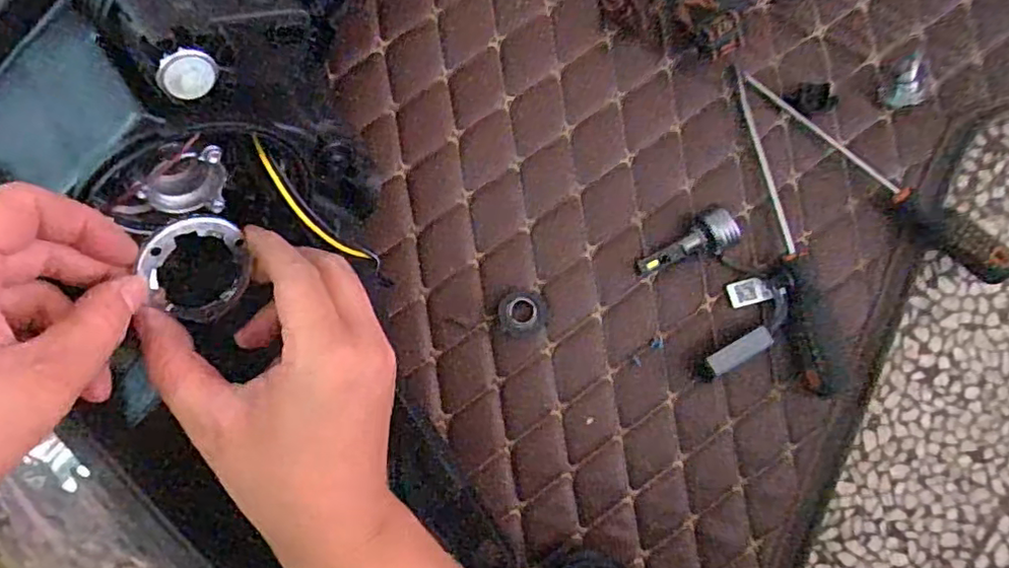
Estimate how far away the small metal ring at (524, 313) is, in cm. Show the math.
Edge pixels: (496, 313), (547, 313)
Real size: about 3.7 cm
Size in pixels = 547 - 496 = 51 px
Focal length: about 610 px
Distance = focal length * real size / size in pixels = 610 * 3.7 / 51 = 44.3 cm
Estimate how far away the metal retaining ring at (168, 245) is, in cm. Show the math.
Edge pixels: (136, 268), (251, 268)
Real size: about 5.3 cm
Size in pixels = 251 - 136 = 115 px
Distance = focal length * real size / size in pixels = 610 * 5.3 / 115 = 28.1 cm
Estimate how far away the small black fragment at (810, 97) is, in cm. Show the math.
Edge pixels: (782, 98), (838, 98)
Real size: about 4.2 cm
Size in pixels = 838 - 782 = 56 px
Distance = focal length * real size / size in pixels = 610 * 4.2 / 56 = 45.8 cm
